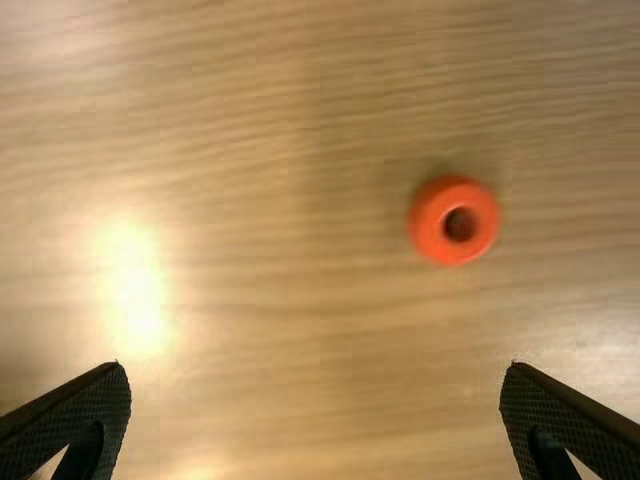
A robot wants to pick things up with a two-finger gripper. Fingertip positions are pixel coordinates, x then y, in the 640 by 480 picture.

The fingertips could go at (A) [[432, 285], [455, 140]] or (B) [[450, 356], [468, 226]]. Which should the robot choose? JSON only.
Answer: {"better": "A", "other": "finger_hits_object"}

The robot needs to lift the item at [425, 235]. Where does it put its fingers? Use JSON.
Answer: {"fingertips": [[413, 271], [479, 157]]}

